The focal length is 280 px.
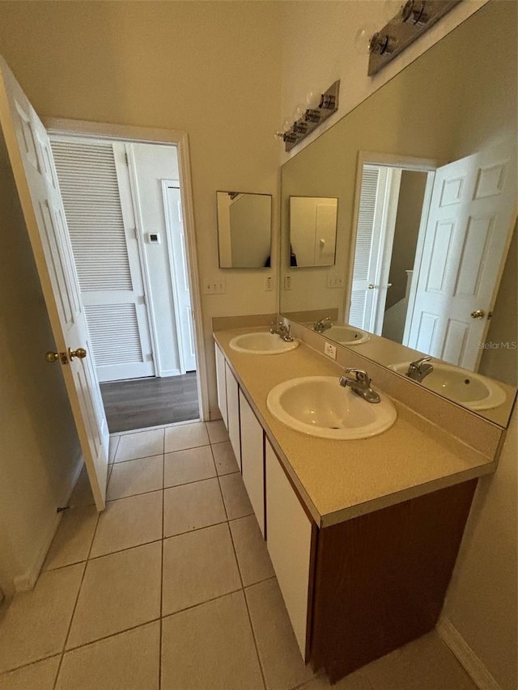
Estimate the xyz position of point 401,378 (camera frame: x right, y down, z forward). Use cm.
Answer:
(51, 12, 101)

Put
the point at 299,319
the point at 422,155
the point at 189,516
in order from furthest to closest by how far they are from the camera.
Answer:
the point at 299,319
the point at 189,516
the point at 422,155

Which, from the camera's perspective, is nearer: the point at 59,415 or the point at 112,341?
the point at 59,415

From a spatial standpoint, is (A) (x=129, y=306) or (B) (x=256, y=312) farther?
(A) (x=129, y=306)

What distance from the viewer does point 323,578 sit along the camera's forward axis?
694 mm

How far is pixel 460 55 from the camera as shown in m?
0.78

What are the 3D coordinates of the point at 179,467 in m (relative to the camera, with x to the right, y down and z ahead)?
(-0.52, 0.80, 1.81)

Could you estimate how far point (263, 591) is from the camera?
1150 mm

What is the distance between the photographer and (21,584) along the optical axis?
115 centimetres

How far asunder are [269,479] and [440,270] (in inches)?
35.6

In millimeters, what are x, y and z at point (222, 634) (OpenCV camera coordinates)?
(-134, 1054, 1018)

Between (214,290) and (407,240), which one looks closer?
(407,240)

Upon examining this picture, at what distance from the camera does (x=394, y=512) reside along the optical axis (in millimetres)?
700

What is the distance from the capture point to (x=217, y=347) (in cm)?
193

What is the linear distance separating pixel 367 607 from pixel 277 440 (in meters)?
0.54

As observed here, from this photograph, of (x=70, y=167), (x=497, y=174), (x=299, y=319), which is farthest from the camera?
(x=70, y=167)

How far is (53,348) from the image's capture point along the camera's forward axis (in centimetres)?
168

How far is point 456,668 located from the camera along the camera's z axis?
92 centimetres

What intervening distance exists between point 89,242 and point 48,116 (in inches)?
52.5

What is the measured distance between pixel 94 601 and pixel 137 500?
1.61 feet

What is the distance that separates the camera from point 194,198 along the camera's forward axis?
5.96 feet

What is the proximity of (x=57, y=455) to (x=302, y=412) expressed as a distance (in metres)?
1.42

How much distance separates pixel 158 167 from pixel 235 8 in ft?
4.62
